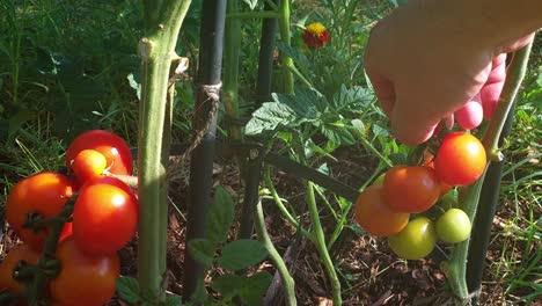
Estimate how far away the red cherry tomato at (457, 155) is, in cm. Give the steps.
Edge pixels: (460, 131), (460, 186)
Real size ≈ 6.4 cm
Apparent size = 186 - 131 = 55 px
Focal length ≈ 770 px
Distance = focal length × real size / apparent size = 770 × 6.4 / 55 = 89.6 cm
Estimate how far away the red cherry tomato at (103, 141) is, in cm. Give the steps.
Edge pixels: (65, 152), (133, 162)
Real size ≈ 8.0 cm
Apparent size = √((133 - 65)² + (162 - 152)²) = 69 px
Distance = focal length × real size / apparent size = 770 × 8.0 / 69 = 89.3 cm
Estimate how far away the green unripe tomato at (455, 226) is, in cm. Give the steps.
Edge pixels: (435, 226), (471, 226)
Real size ≈ 4.6 cm
Apparent size = 471 - 435 = 36 px
Distance = focal length × real size / apparent size = 770 × 4.6 / 36 = 98.4 cm
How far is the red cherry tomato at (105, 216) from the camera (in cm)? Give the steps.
Edge pixels: (105, 176), (105, 255)
Real size ≈ 8.4 cm
Apparent size = 255 - 176 = 79 px
Distance = focal length × real size / apparent size = 770 × 8.4 / 79 = 81.9 cm
